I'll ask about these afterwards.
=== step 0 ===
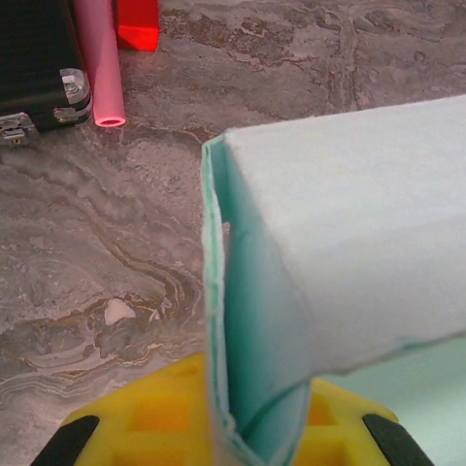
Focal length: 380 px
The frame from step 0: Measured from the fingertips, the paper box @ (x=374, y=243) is 4.8 cm away.
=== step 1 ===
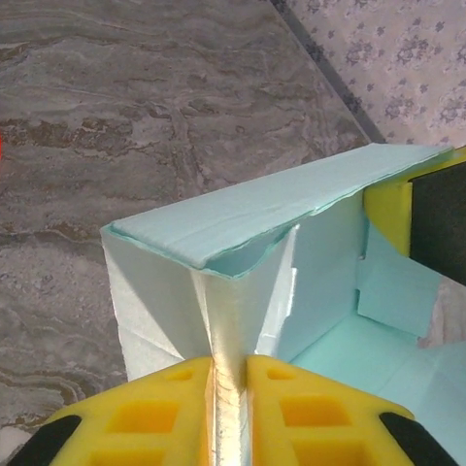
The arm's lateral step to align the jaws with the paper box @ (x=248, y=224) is 0.5 cm right.
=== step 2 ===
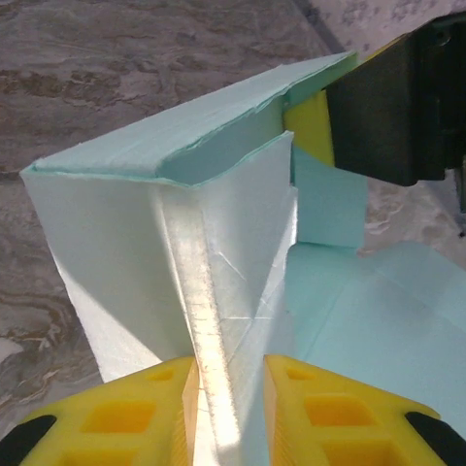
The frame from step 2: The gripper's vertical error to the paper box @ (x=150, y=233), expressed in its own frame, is 3.9 cm up.
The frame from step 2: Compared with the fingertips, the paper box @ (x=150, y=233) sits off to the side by 1.5 cm left.
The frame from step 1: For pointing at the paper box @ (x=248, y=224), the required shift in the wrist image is up.
